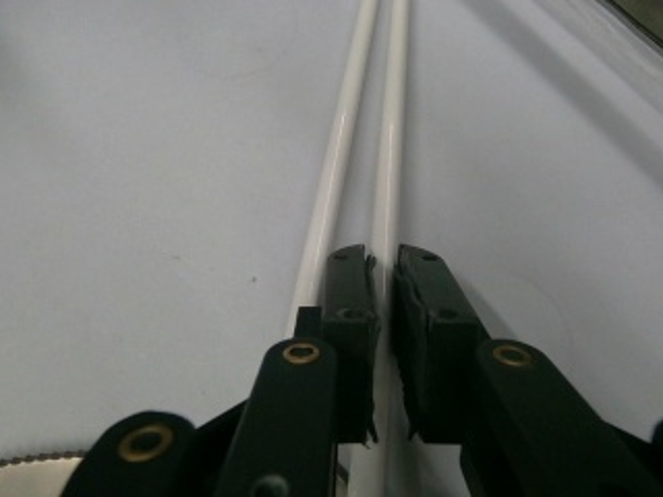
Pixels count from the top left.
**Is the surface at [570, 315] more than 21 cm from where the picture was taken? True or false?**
False

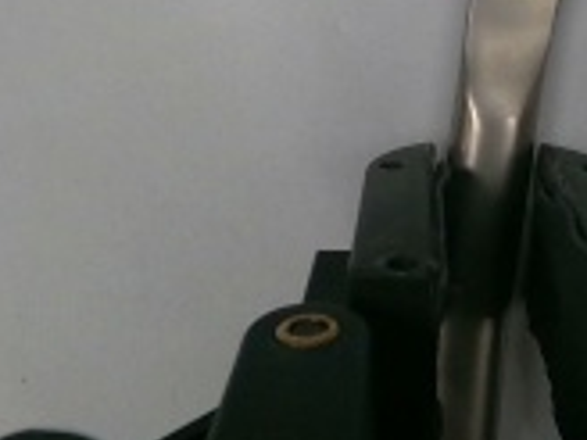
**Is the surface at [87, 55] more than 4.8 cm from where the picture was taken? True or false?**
True

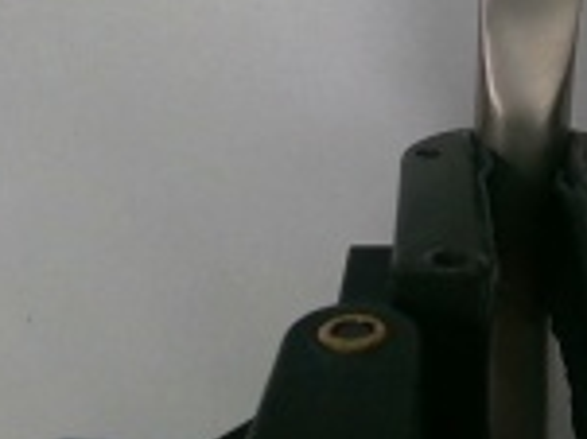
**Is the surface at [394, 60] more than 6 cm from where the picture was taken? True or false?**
True

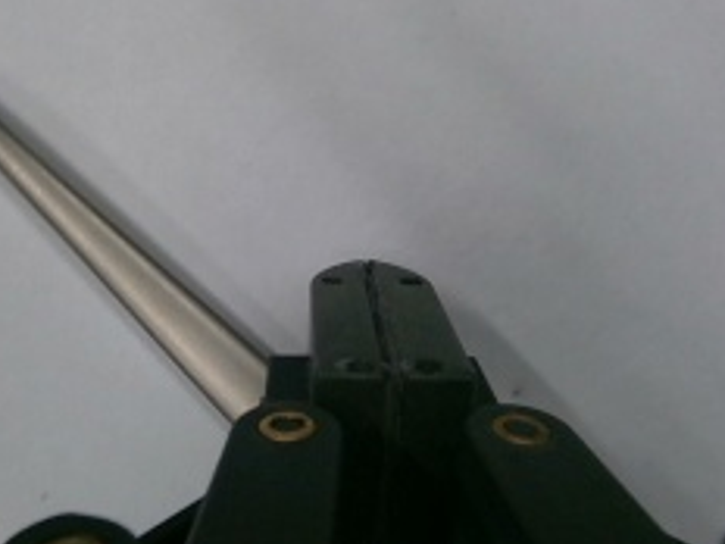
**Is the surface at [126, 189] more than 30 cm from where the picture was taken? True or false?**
False

